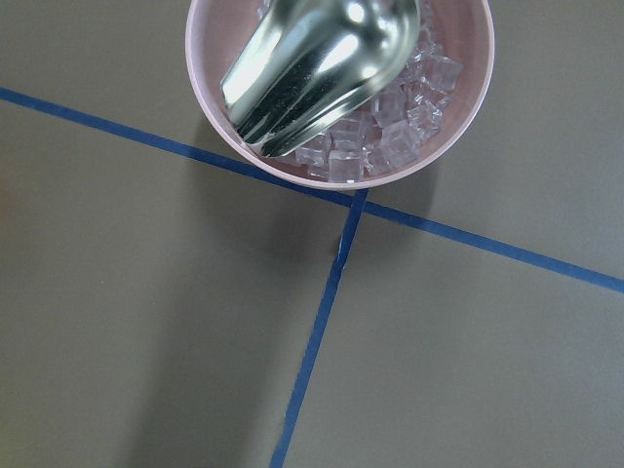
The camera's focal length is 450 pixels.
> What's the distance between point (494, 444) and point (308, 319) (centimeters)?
That's roughly 17.6 centimeters.
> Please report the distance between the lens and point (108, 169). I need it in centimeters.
Maybe 38.0 centimeters.
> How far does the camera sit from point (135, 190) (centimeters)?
The camera is 37.8 centimeters from point (135, 190).
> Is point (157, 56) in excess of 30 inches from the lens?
No.
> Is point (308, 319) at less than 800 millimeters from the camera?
Yes.
